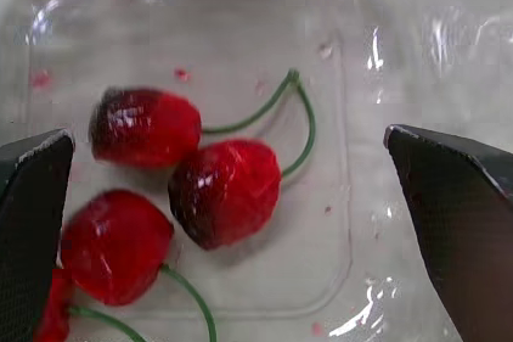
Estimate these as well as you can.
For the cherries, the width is 3.3 cm.
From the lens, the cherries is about 13.0 cm away.
